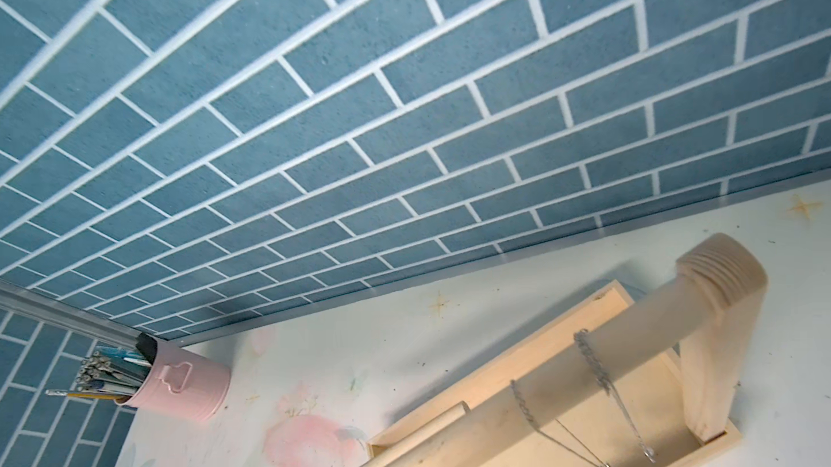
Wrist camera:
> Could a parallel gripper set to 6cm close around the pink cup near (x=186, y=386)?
no
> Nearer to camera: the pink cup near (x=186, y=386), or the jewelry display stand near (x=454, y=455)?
jewelry display stand
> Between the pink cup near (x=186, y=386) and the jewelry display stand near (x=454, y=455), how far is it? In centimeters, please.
58.5
